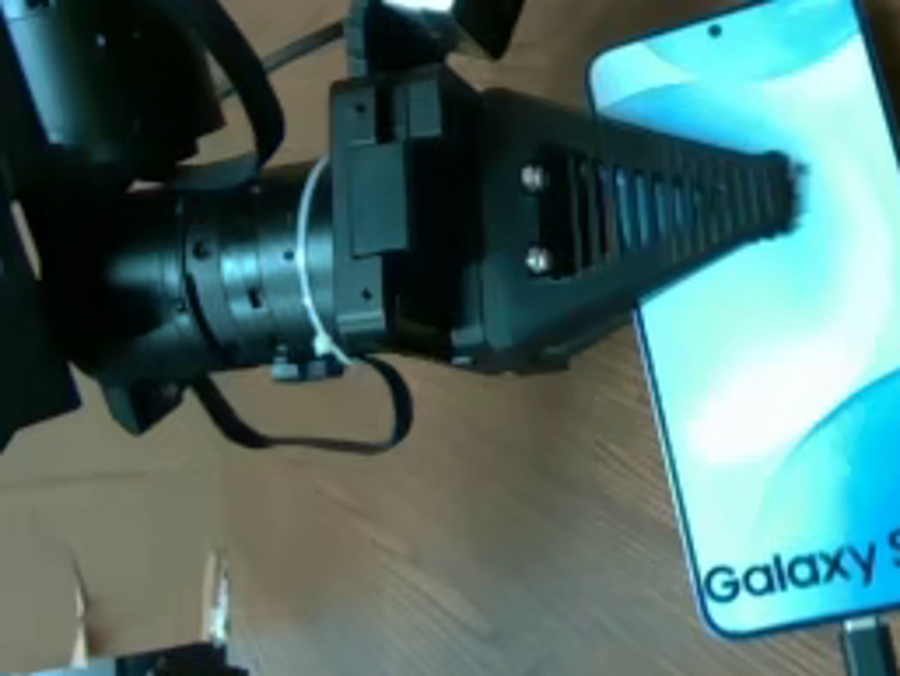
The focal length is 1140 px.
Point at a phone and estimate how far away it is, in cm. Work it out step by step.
Location: (800, 359)
Endpoints: (715, 20), (864, 615)
Span in pixels = sqrt((864 - 715)**2 + (615 - 20)**2) = 613 px
Physical span ~ 15.5 cm
Distance = focal length * physical span / span in pixels = 1140 * 15.5 / 613 = 28.8 cm
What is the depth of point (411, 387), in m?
0.582
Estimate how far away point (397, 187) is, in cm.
26.4
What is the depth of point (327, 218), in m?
0.292
